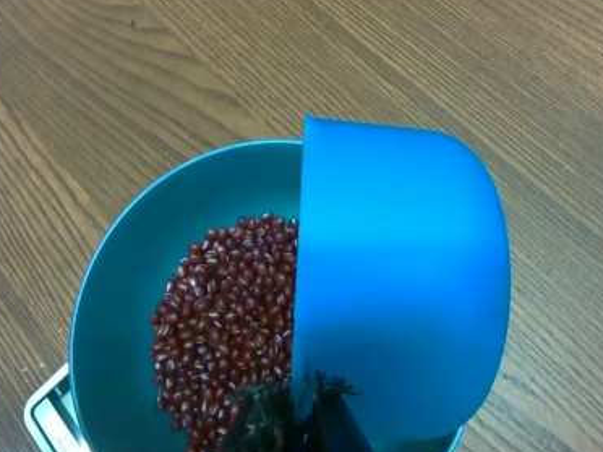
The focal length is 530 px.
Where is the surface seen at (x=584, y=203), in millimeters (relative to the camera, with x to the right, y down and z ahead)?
(174, -14, 319)

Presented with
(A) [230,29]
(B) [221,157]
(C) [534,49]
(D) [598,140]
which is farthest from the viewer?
(A) [230,29]

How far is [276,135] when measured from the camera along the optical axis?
35.2 cm

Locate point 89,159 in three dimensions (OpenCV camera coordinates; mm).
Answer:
(-145, -46, 360)

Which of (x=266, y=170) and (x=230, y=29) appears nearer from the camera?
(x=266, y=170)

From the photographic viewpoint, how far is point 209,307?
264mm

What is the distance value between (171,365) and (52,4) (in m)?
0.308

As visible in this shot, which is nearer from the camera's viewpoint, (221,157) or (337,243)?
(337,243)

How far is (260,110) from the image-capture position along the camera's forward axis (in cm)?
35.8

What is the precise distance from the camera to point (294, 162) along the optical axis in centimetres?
24.6

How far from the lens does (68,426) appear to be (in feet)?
0.971

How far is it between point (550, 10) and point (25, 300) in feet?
1.318

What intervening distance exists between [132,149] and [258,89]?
0.096 meters

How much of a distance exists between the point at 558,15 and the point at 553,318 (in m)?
0.210

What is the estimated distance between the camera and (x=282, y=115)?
35.6cm

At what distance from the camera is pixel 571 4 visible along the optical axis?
35.9 centimetres

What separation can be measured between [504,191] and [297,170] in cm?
14.8

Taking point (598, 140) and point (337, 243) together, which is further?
point (598, 140)

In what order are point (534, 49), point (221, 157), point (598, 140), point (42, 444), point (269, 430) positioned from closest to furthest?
point (269, 430), point (221, 157), point (42, 444), point (598, 140), point (534, 49)

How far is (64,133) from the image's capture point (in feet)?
1.207

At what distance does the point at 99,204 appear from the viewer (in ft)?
1.147

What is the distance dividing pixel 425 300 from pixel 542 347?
235 millimetres

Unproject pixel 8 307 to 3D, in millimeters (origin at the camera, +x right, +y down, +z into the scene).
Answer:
(-186, 52, 336)
